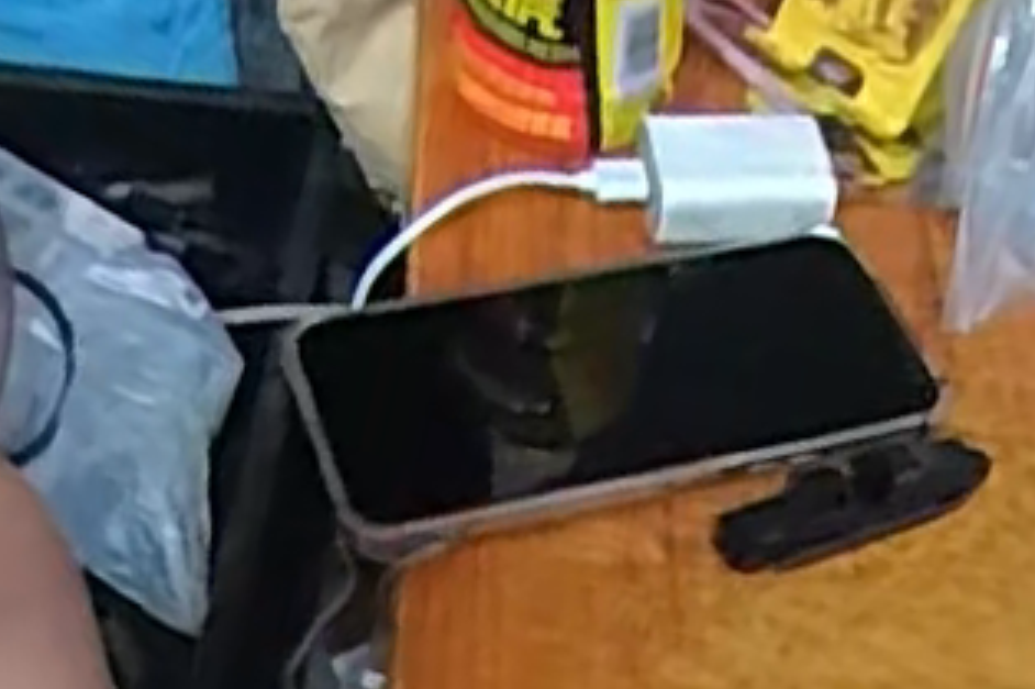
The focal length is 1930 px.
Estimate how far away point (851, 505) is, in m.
0.494
